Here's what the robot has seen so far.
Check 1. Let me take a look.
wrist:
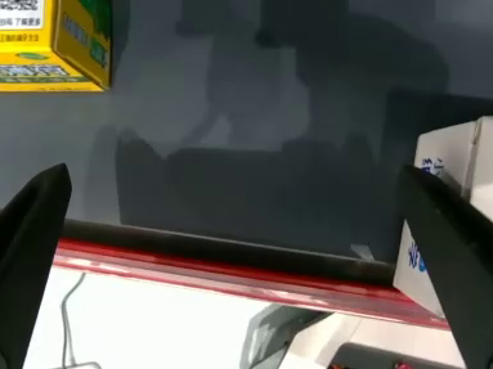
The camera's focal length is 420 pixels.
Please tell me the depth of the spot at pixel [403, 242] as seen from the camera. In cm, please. 16.0 cm
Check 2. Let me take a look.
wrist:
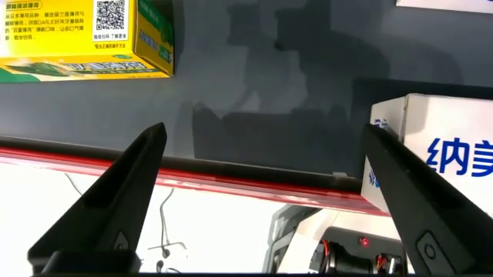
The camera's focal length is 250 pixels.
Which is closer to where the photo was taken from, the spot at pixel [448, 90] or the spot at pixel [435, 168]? the spot at pixel [435, 168]
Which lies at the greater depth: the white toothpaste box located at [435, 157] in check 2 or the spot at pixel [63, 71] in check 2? the spot at pixel [63, 71] in check 2
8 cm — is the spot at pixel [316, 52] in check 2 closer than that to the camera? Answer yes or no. no
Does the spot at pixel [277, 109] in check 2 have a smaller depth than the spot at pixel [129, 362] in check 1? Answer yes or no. yes
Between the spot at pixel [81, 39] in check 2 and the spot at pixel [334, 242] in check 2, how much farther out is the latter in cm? 71.9 cm
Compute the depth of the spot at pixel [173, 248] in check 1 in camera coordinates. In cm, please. 16.9 cm
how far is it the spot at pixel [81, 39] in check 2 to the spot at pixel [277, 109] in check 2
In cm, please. 11.2 cm
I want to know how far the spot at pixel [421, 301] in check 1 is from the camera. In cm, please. 13.9 cm
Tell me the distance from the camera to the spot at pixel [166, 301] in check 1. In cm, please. 109.6 cm
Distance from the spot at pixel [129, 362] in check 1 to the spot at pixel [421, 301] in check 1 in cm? 113.6 cm
